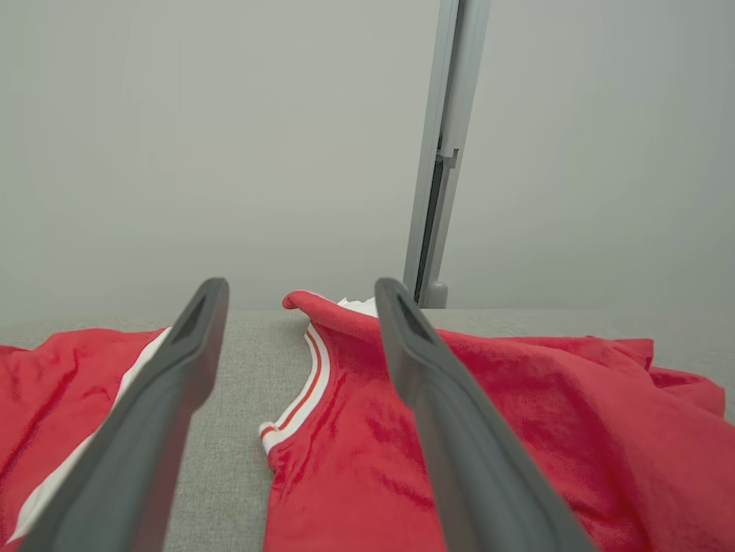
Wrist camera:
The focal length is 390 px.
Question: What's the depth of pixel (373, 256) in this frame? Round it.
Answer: 78 centimetres

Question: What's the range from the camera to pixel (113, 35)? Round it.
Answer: 55 centimetres

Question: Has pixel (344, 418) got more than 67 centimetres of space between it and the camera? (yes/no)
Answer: no

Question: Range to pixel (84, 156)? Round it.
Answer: 61 centimetres

